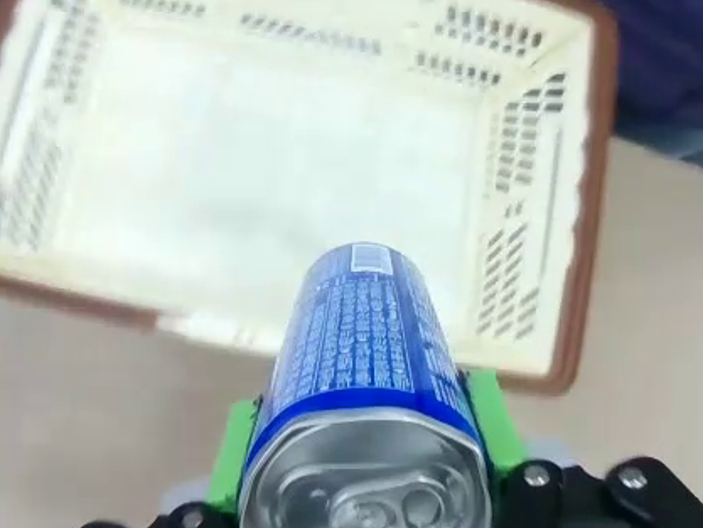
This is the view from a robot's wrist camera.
From where the picture was taken, the blue can at pixel column 368, row 405 is about 0.108 m away.
Between point column 69, row 102 and point column 535, row 490, the more distant from the lens is point column 69, row 102.
Seen from the camera, of point column 73, row 464 and point column 415, row 120 the further one is point column 415, row 120.
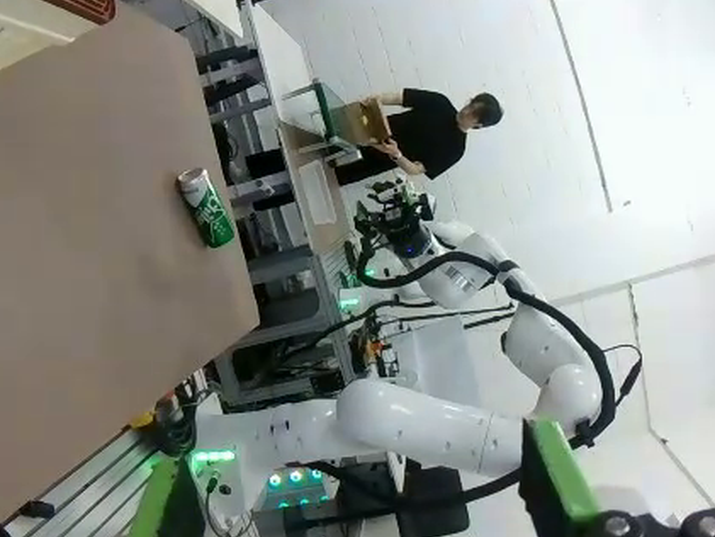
From where the picture was taken, the can at pixel column 206, row 208 is about 1.001 m away.
